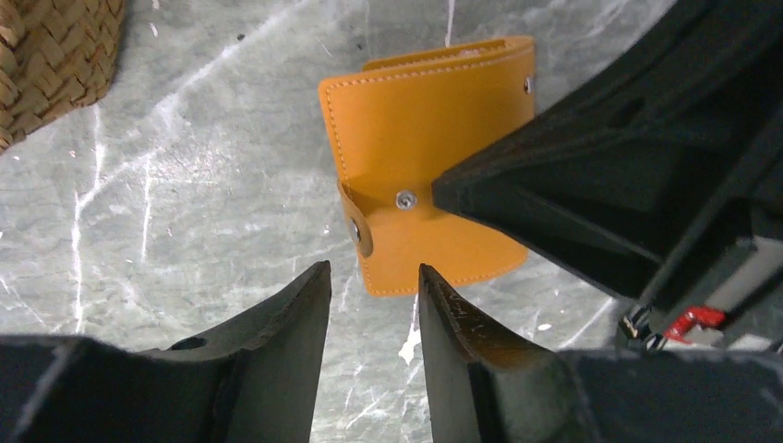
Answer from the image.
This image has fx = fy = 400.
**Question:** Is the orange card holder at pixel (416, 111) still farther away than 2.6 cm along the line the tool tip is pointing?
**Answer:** Yes

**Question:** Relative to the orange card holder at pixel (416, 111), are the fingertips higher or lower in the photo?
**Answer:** Lower

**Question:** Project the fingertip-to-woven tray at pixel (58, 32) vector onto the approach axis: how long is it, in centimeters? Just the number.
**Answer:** 2.8

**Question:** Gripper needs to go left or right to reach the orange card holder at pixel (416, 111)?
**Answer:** right

